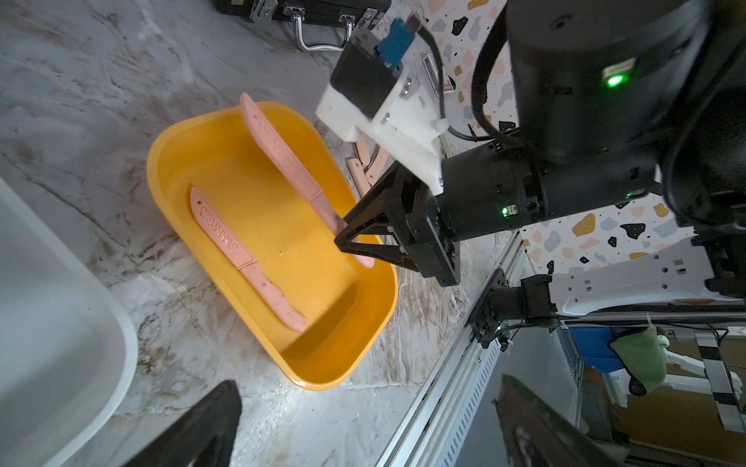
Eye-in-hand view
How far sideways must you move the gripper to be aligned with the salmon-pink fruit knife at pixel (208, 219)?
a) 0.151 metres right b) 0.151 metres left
b

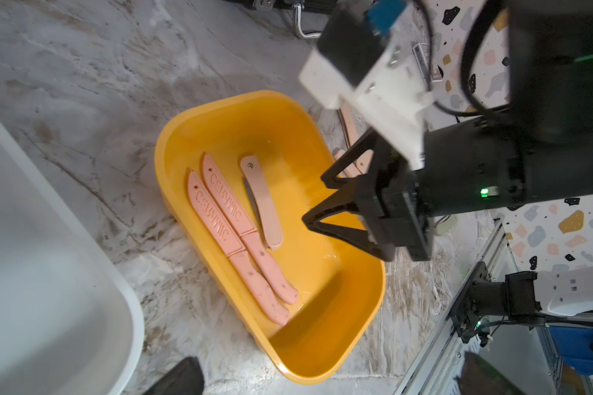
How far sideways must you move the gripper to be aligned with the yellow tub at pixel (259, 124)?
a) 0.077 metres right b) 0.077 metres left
b

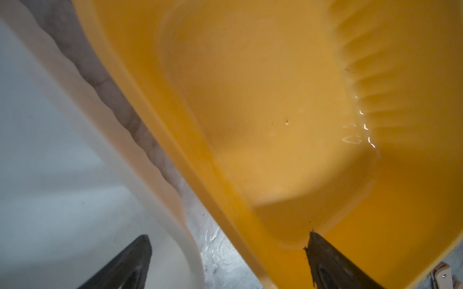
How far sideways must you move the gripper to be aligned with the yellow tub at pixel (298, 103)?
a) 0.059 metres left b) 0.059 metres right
b

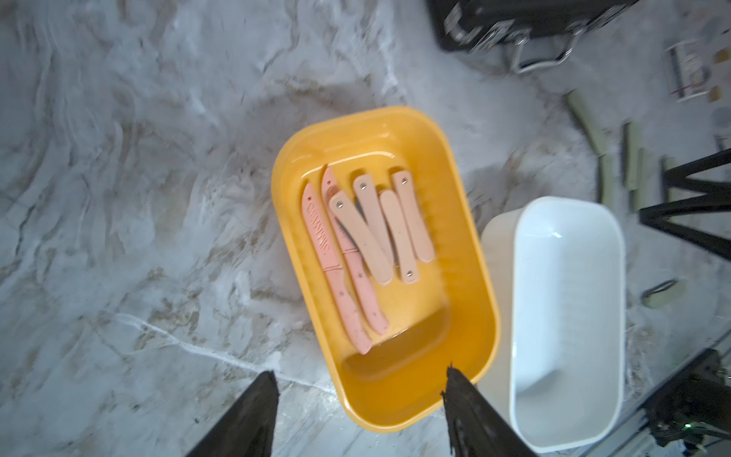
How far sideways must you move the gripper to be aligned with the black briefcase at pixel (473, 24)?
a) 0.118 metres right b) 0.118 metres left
a

